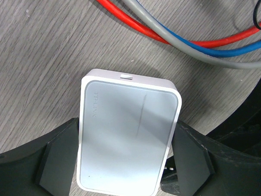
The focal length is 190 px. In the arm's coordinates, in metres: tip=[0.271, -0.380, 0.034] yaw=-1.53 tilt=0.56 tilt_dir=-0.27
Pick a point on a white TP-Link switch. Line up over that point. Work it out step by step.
White TP-Link switch: pixel (127, 133)
Spot straight below the gripper: (123, 121)
Error right in the image ≈ 0.001 m
Error up in the image ≈ -0.003 m
Image right, in the arm's axes = (cos(yaw), sin(yaw)) = (cos(-1.53), sin(-1.53)) = (0.041, -0.999)
Image up, in the arm's axes = (-sin(yaw), cos(yaw)) = (0.999, 0.041)
Move = error right × image right + error up × image up = 0.001 × (0.041, -0.999) + (-0.003) × (0.999, 0.041) = (-0.003, -0.001) m
Goal = tip + move = (0.271, -0.380) + (-0.003, -0.001) = (0.268, -0.381) m
Distance to move = √((-0.003)² + (-0.001)²) = 0.003 m
Lined up to begin with (within 0.02 m)? 0.003 < 0.02, so yes
